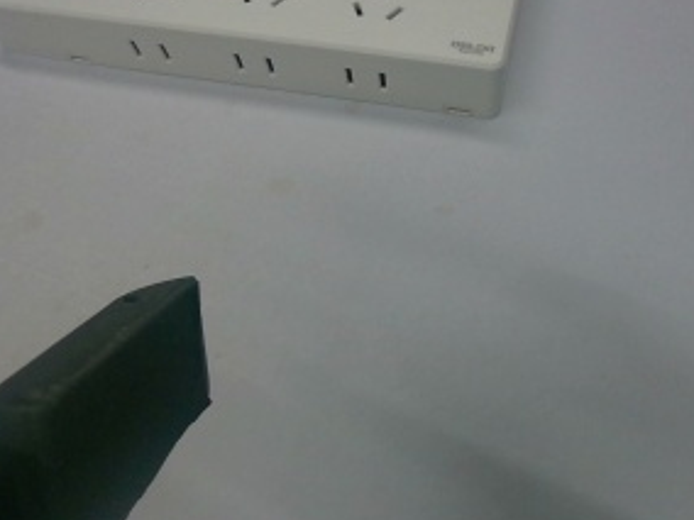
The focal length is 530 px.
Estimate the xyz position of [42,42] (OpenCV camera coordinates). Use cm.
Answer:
(-12.2, -8.8, 23.1)

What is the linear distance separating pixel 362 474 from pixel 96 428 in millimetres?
91

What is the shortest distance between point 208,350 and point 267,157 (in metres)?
0.074

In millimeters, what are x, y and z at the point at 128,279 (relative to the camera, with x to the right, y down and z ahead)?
(-70, 6, 183)

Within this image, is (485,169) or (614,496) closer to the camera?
(614,496)

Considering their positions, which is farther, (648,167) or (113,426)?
(648,167)

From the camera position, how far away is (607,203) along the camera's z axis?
170 mm

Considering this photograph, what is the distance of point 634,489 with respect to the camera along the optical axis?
13.0 centimetres

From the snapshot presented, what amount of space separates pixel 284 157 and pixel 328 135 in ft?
0.060

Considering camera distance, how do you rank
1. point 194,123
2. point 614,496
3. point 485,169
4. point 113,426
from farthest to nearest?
1. point 194,123
2. point 485,169
3. point 614,496
4. point 113,426

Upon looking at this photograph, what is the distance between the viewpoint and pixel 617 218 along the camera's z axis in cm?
16.7

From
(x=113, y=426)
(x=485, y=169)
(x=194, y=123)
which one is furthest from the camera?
(x=194, y=123)

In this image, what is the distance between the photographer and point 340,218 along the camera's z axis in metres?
0.182

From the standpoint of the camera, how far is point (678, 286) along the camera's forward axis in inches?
6.02

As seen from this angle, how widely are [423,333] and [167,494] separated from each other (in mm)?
83

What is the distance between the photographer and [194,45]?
206 millimetres

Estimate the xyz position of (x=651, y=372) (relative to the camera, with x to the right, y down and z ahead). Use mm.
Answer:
(87, 32, 143)

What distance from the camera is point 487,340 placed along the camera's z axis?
0.155m

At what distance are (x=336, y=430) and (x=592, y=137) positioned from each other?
0.134 m

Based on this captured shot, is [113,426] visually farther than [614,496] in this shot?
No

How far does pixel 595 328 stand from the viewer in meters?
0.151

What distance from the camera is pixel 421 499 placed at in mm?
138

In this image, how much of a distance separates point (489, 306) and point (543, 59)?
0.110m
